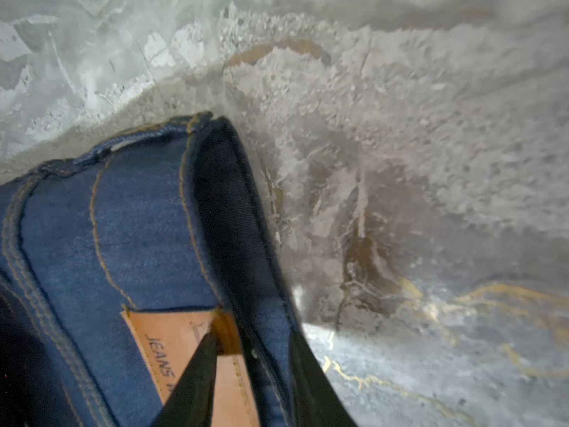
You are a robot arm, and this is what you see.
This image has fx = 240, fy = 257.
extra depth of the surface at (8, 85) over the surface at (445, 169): 3.9 centimetres.
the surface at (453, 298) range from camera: 9.1 centimetres.
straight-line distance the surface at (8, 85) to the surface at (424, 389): 26.0 centimetres.
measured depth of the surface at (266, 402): 11.7 centimetres.
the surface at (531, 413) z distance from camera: 9.4 centimetres.
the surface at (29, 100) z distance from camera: 11.9 centimetres.
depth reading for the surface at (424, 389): 10.1 centimetres.
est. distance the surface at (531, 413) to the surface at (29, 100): 26.4 centimetres.
